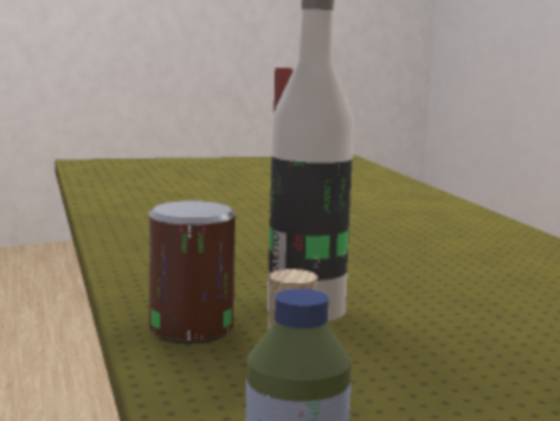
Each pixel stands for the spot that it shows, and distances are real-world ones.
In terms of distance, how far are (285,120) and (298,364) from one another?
13.50 inches

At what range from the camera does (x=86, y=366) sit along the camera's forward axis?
267.9cm

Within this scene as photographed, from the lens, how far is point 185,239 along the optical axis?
704mm

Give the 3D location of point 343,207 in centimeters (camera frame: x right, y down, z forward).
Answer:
(5.9, -0.2, 77.7)

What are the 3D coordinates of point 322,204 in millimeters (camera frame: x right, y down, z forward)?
(38, -5, 763)

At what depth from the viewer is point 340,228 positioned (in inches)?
30.64

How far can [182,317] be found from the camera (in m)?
0.72

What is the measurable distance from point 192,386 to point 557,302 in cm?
41.6

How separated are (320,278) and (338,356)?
311 mm

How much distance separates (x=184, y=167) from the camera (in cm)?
160.9

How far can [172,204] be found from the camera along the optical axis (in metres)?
0.75

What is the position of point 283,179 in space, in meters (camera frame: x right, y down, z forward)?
(0.004, -0.028, 0.767)

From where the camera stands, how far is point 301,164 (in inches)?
29.73

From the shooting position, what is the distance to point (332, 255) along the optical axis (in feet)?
2.55

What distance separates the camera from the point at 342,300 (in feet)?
2.63
